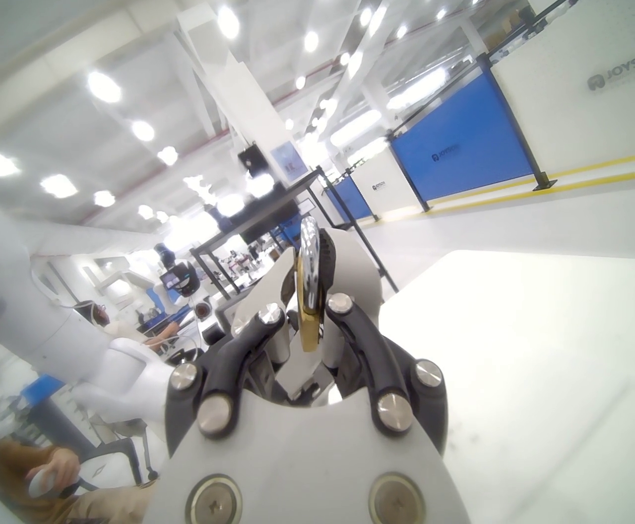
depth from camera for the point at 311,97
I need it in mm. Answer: 5501 mm
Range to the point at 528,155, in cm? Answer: 189.1 cm
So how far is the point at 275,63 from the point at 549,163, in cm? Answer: 460.0 cm
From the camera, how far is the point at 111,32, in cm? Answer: 241.9 cm
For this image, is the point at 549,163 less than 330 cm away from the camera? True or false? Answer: true
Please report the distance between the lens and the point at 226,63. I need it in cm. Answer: 313.8 cm
